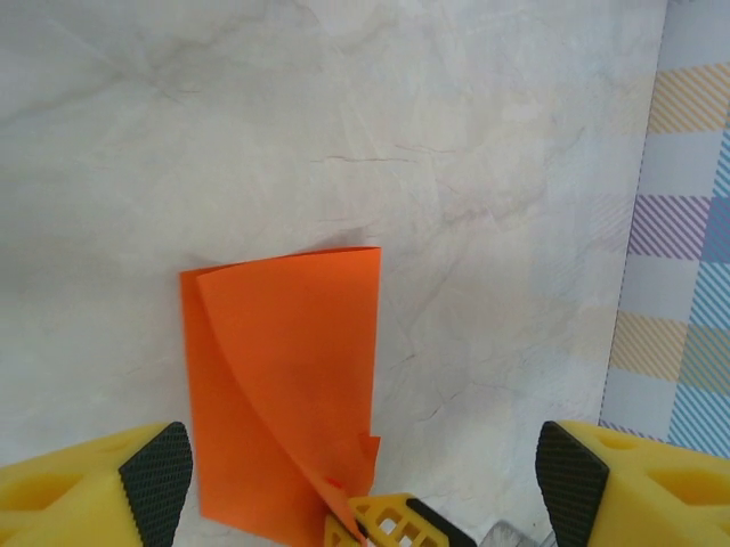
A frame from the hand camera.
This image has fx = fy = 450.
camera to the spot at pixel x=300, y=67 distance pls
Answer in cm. Approx. 17.4 centimetres
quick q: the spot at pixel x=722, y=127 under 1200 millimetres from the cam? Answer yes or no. Yes
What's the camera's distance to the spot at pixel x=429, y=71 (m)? Approx. 0.233 metres
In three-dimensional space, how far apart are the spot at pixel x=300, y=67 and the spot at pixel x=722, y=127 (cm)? Approx. 66.9 centimetres
